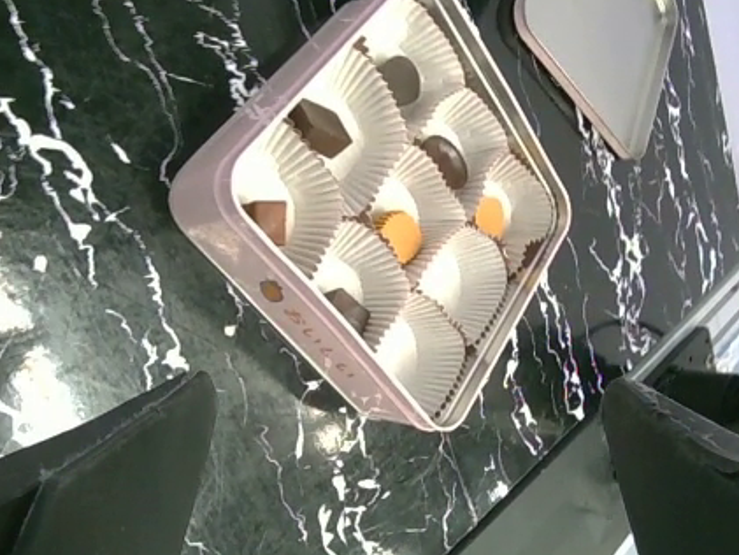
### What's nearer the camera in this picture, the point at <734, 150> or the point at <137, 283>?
The point at <137, 283>.

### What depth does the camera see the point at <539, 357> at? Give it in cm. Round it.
50 cm.

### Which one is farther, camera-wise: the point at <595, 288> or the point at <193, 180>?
The point at <595, 288>.

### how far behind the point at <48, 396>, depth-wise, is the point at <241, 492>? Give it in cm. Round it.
5 cm.

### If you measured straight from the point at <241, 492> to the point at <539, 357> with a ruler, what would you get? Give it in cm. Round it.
25 cm.

